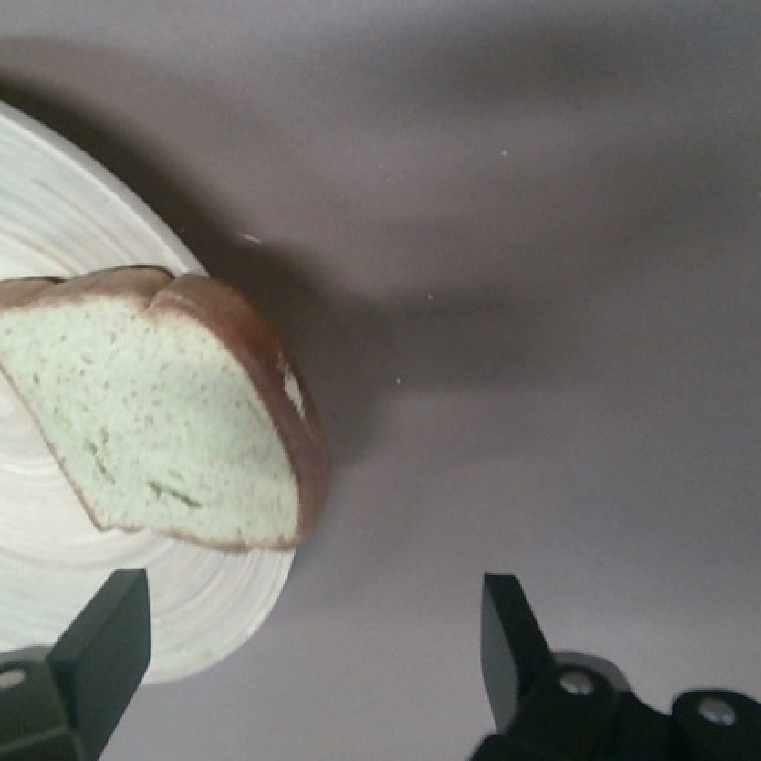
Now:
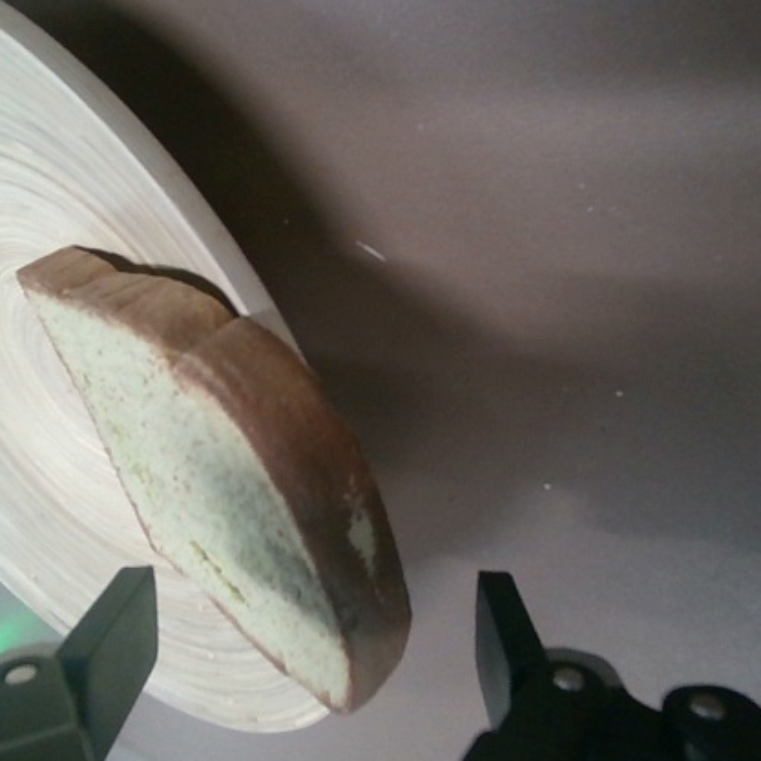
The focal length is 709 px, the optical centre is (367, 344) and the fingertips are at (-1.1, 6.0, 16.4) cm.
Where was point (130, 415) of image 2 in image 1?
[90, 384]
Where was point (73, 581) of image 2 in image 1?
[8, 610]
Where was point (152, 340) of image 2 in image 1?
[126, 296]
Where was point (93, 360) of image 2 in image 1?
[52, 350]
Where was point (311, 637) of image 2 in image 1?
[265, 488]
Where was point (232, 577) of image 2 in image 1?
[191, 485]
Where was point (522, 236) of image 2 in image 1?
[351, 205]
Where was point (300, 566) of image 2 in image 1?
[255, 423]
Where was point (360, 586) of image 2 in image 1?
[297, 425]
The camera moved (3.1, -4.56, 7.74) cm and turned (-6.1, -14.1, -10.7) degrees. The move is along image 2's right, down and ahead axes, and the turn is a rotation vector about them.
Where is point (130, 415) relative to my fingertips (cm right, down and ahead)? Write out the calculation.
Same point in image 1: (90, 384)
Lens distortion: small
Without the rotation = (90, 384) rotated by (6.1, 14.1, 10.7) degrees = (280, 275)
Disparity in x = 280 - 130 = 150 px
Pixels from centre = 280 - 367 = -87 px
Depth = (focal length * move right - pixels from centre * move ahead) / disparity = (709 * 3.1 - (-87) * 7.74) / 150 = (2197.9 - (-673.38)) / 150 = 2871.28 / 150 = 19.1 cm
Right of the camera = (x - centre x) * depth / focal length = (130 - 367) * 19.1 / 709 = -6.4 cm
Down from the camera = (y - centre y) * depth / focal length = (415 - 344) * 19.1 / 709 = 1.9 cm
Offset = (right, down, depth) - fingertips = (-6.4, 1.9, 19.1) - (-1.1, 6.0, 16.4) = (-5.3, -4.1, 2.7) cm
Would closing now pinch that exact spot? no
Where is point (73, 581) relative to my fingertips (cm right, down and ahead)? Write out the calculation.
Same point in image 1: (8, 610)
Lens distortion: small
Without the rotation = (8, 610) rotated by (6.1, 14.1, 10.7) degrees = (182, 460)
Disparity in y = 460 - 581 = -121 px
Pixels from centre = 460 - 344 = 116 px
Depth = (focal length * move down - pixels from centre * move ahead) / disparity = (709 * (-4.56) - 116 * 7.74) / (-121) = (-3233.04 - 897.84) / (-121) = -4130.88 / (-121) = 34.1 cm
Right of the camera: about -14.3 cm
Down from the camera: about 11.5 cm
Offset = (right, down, depth) - fingertips = (-14.3, 11.5, 34.1) - (-1.1, 6.0, 16.4) = (-13.2, 5.5, 17.7) cm
Would closing now pinch that exact spot? no
